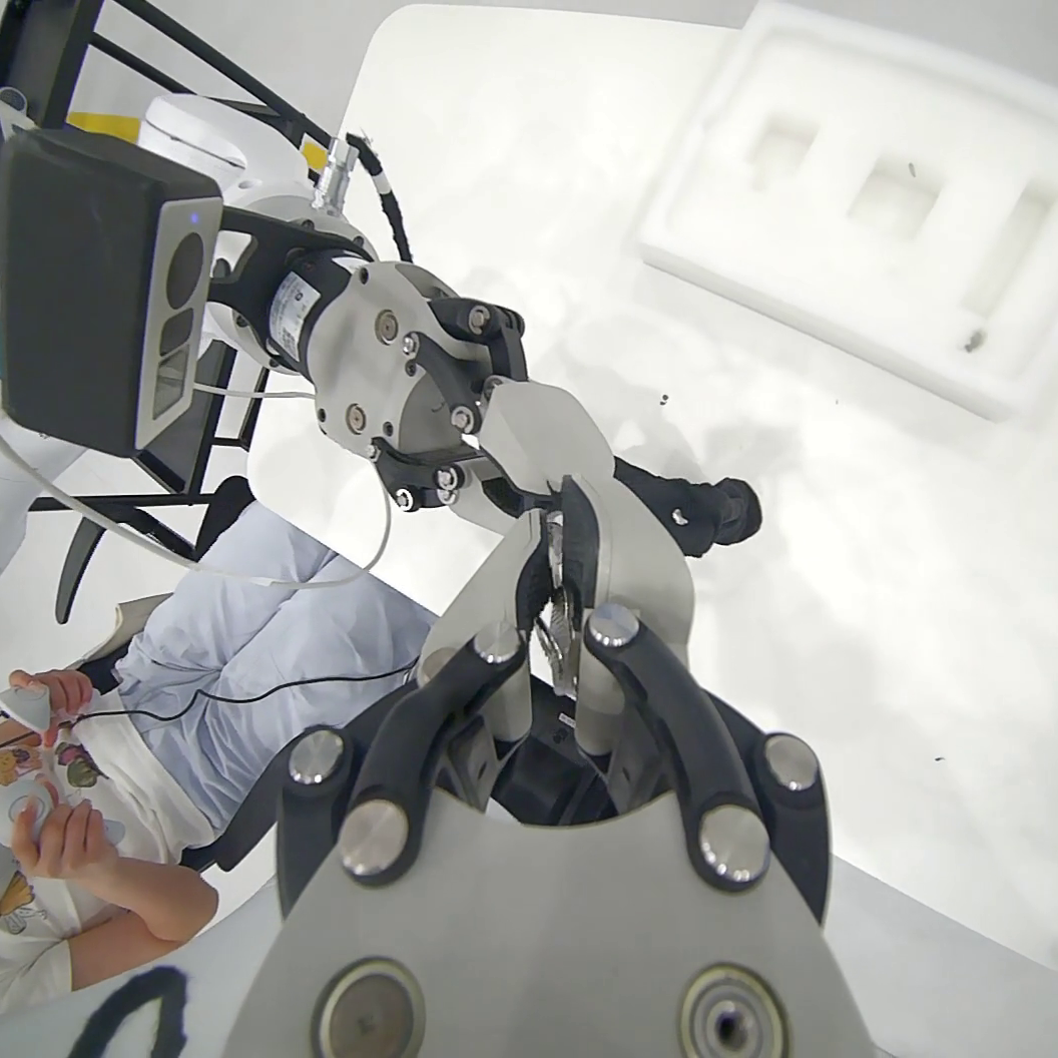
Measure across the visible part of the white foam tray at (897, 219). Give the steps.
Real size ≈ 21.0 cm
Edges: (837, 345), (968, 57)
Size in the image = sqrt((968 - 837)^2 + (345 - 57)^2) = 316 px
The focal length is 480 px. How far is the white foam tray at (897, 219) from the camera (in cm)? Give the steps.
Depth = focal length * real size / size in the image = 480 * 21.0 / 316 = 31.9 cm
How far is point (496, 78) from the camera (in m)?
0.453
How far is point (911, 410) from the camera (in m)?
0.348
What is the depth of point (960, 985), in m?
0.857
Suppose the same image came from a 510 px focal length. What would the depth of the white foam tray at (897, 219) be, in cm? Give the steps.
Depth = focal length * real size / size in the image = 510 * 21.0 / 316 = 33.9 cm
